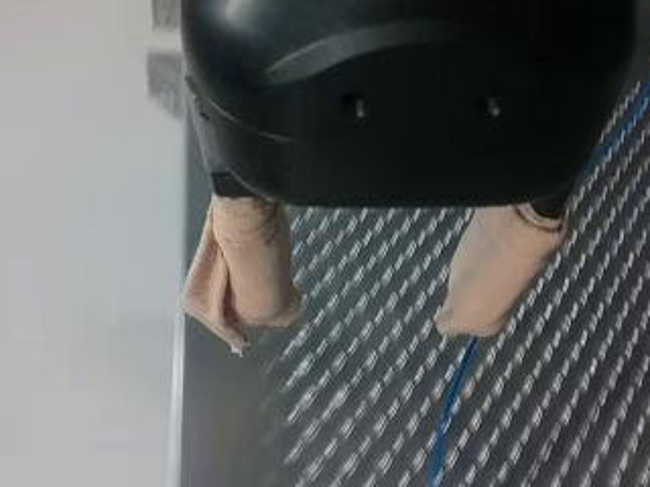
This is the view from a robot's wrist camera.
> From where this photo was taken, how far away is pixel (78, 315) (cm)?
approximately 37.7 cm
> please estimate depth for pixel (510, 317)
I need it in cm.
approximately 41.4 cm
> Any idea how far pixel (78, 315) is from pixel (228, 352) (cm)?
approximately 9.4 cm
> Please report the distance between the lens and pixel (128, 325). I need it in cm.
approximately 37.7 cm
